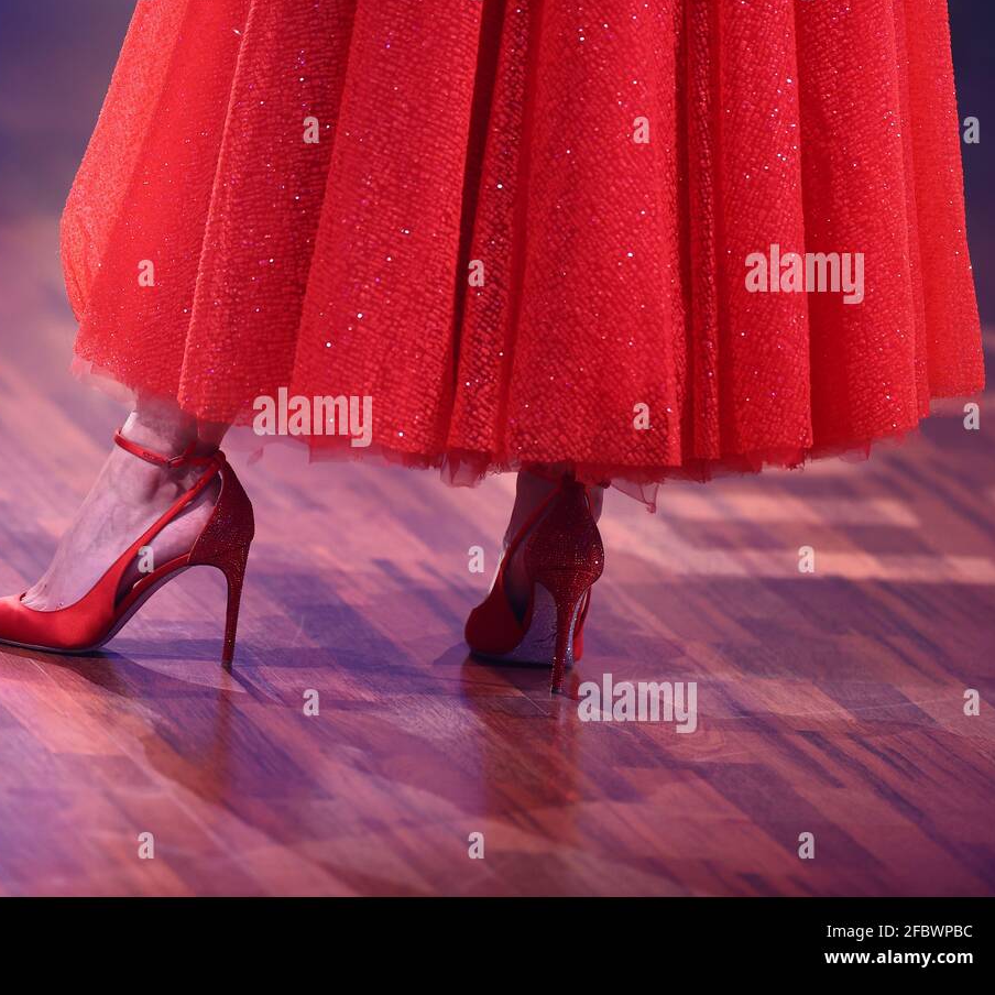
> From where this photo was taken, how far away is pixel (472,401)?
Maybe 1.58 m.
> From the viewpoint of this shot, is the red satin high heel shoe near (107,593) under 0.8 m away? Write 1 for yes and 0 for no.
0
> For the log: distance between the red satin high heel shoe near (107,593) and the ankle strap near (164,457)?
Estimated: 0.11 m.
> Estimate the distance between the camera and pixel (821,838).
The camera is 1.50 m from pixel (821,838).
> What distance is the ankle strap near (164,457) from the camera at?
1.72 m from the camera.
> how about pixel (699,218), is it farther than 1 m from the camera
Write 1 for yes and 0 for no.
1
> What is the depth value of pixel (143,116)?
Around 1.71 m.
